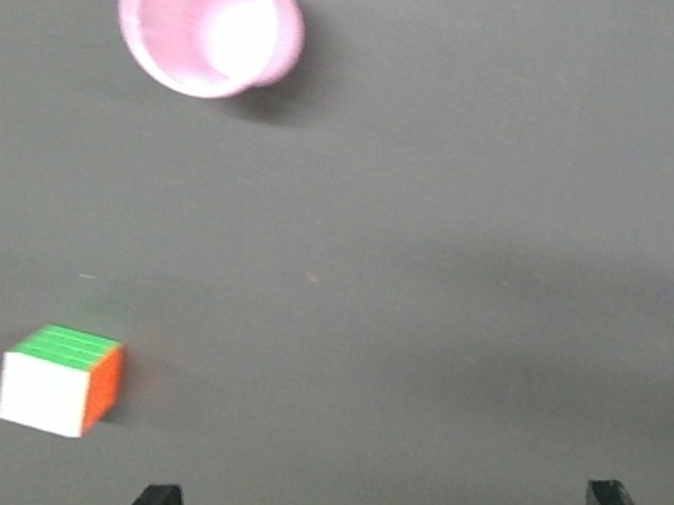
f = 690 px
Q1. Please compare the spot at pixel (23, 458) and the spot at pixel (252, 185) and say which is nearer to the camera.
A1. The spot at pixel (252, 185).

Q2. Give the 3D distance separating the spot at pixel (16, 284) and the spot at pixel (183, 312).
A2. 14.3cm.

Q3. How far does the spot at pixel (16, 284) lie from the point of view of this shot?
A3. 61.4cm.

